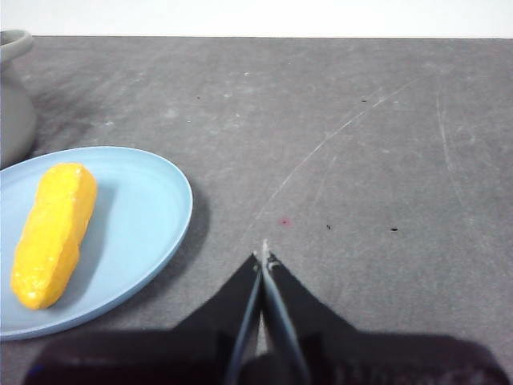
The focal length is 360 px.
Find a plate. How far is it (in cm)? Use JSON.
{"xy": [153, 208], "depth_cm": 31.0}
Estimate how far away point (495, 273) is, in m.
0.254
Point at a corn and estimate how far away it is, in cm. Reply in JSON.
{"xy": [53, 231], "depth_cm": 24.5}
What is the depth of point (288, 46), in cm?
65.8
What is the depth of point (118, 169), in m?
0.348
